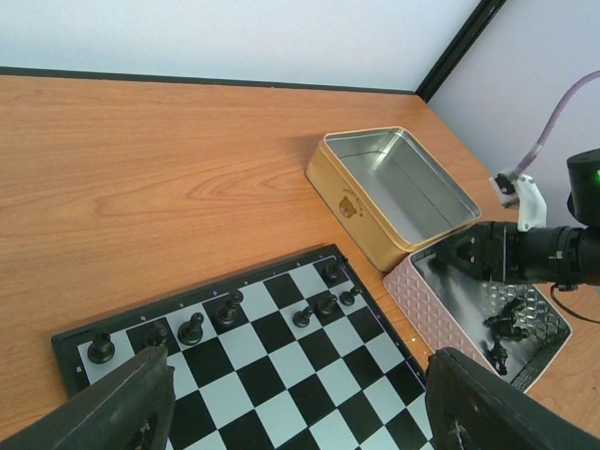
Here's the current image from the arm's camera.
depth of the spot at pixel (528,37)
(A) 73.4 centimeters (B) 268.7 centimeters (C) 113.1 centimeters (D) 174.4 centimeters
(A) 73.4 centimeters
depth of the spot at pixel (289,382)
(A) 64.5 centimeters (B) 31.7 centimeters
(B) 31.7 centimeters
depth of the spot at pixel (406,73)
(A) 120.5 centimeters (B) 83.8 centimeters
(B) 83.8 centimeters
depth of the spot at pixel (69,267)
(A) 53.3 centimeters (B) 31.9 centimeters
(B) 31.9 centimeters
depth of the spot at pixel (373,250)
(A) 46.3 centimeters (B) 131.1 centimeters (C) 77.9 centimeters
(A) 46.3 centimeters
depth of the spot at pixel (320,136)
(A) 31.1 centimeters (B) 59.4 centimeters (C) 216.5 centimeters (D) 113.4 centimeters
(B) 59.4 centimeters
